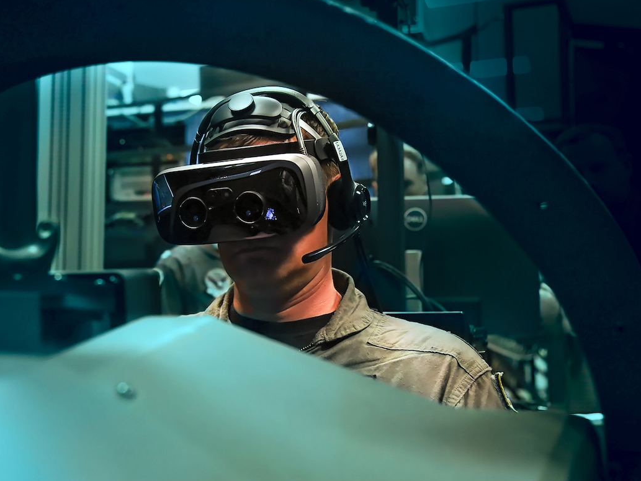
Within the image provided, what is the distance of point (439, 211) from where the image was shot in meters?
1.44

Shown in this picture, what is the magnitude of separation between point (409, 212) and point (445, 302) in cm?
24

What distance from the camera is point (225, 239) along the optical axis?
2.16 feet

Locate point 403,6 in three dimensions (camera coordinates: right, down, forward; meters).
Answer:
(0.13, -0.37, 0.92)

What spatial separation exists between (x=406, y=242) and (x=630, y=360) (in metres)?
1.10

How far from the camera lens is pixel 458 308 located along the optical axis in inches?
53.7

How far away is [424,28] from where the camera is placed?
3.23ft

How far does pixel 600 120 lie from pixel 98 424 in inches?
21.5

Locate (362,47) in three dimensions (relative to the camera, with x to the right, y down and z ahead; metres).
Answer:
(0.02, -0.11, 0.33)

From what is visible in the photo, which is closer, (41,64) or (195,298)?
(41,64)

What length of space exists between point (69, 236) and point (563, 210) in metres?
1.81

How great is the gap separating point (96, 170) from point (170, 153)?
0.79ft

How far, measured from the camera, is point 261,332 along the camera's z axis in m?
1.01

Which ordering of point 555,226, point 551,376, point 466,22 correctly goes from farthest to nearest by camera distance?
point 551,376 > point 466,22 > point 555,226

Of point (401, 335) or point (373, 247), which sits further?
point (373, 247)

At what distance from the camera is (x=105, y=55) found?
15.3 inches

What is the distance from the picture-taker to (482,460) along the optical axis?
313mm

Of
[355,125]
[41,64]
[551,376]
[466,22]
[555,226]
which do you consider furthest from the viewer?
[551,376]

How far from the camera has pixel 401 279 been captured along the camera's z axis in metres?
1.35

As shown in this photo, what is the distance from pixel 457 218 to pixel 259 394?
1.17m

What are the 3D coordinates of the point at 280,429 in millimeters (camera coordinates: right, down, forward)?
(-21, 99, 315)

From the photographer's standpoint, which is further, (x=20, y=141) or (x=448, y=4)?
(x=20, y=141)

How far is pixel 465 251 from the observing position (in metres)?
1.41
